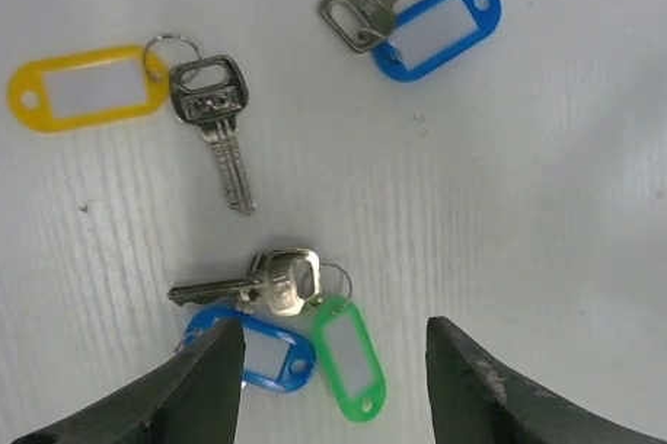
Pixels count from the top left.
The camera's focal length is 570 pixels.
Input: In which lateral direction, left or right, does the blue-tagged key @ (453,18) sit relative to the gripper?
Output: right
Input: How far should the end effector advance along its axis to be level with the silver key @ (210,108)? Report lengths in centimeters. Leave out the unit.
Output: 7.4
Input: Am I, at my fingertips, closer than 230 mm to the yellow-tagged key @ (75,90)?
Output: Yes
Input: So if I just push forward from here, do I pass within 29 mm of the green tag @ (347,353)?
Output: No
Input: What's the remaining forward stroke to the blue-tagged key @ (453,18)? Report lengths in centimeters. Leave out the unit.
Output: 10.6
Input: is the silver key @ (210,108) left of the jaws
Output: Yes
